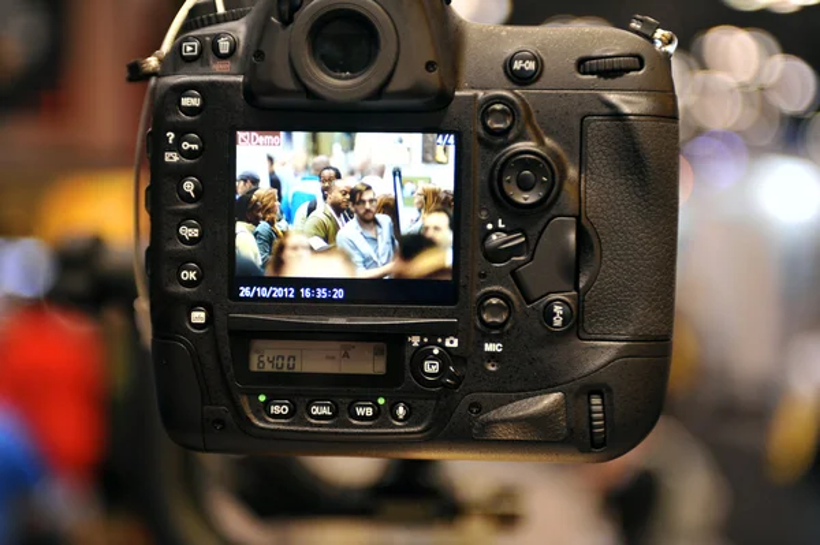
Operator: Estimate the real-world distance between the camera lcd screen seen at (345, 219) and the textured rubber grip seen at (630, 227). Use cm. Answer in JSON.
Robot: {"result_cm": 8.6}
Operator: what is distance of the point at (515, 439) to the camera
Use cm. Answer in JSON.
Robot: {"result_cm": 47.0}
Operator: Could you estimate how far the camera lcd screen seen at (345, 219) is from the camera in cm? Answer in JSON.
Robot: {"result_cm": 45.9}
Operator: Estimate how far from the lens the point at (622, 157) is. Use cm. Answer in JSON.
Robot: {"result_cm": 46.8}
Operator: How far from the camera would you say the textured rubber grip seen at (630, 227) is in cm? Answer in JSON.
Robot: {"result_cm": 46.7}
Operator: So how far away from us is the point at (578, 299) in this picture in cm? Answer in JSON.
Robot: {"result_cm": 46.7}
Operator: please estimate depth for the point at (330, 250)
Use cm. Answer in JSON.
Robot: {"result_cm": 46.3}
